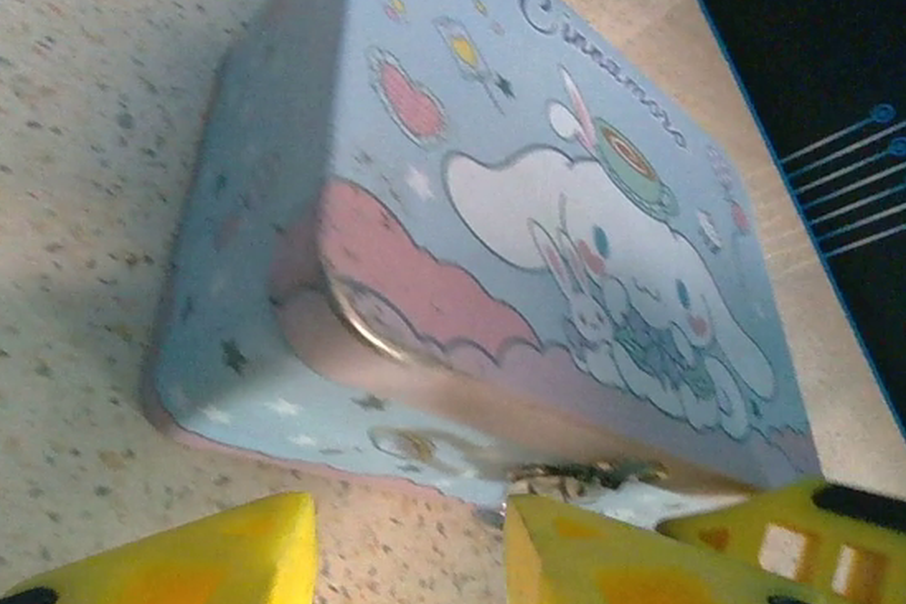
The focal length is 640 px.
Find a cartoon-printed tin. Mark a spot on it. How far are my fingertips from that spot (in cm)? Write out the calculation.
Where the fingertips would meet: pixel (409, 527), depth: about 9.3 cm
Cartoon-printed tin: pixel (469, 259), depth: about 10.9 cm
Ahead = object depth - fingertip depth = 10.9 - 9.3 = 1.6 cm
Right of the fingertips: about 1.0 cm
Down from the fingertips: about -4.0 cm
Distance = sqrt(ahead^2 + right^2 + down^2) = sqrt(1.6^2 + 1.0^2 + (-4.0)^2) = 4.4 cm
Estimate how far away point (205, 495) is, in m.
0.140
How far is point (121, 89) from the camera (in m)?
0.165
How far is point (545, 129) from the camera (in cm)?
14.5
